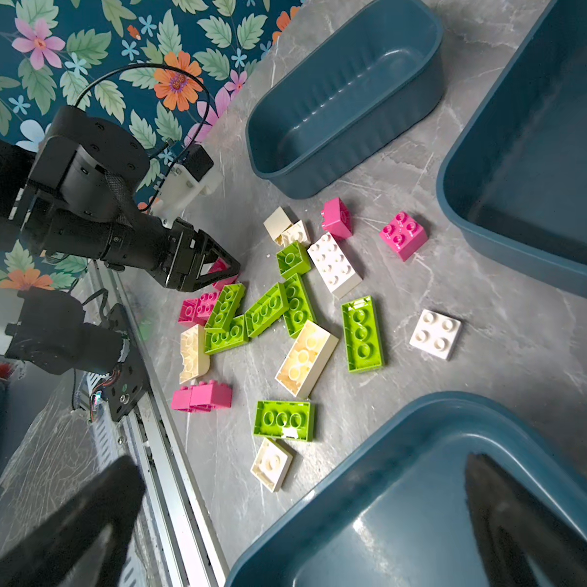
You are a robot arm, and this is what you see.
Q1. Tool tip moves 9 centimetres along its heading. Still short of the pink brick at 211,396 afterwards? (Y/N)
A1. Y.

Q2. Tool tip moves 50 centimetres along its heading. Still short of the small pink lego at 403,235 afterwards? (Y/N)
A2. N.

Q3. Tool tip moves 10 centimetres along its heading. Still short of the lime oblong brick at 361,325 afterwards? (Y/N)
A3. Y.

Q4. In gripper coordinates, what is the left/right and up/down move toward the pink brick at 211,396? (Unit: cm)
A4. The alignment correction needed for the pink brick at 211,396 in the tool frame is 8.9 centimetres left and 17.3 centimetres down.

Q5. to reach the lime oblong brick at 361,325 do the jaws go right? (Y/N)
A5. Y.

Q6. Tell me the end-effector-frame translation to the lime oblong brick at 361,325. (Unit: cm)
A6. Move 6.4 centimetres right, 8.5 centimetres down and 19.9 centimetres forward.

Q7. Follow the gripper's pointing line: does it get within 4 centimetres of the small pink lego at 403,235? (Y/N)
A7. N.

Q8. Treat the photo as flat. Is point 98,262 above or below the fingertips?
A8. Point 98,262 appears above the fingertips in the photo.

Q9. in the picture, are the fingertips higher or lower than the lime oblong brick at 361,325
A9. In the picture, the fingertips appear lower than the lime oblong brick at 361,325.

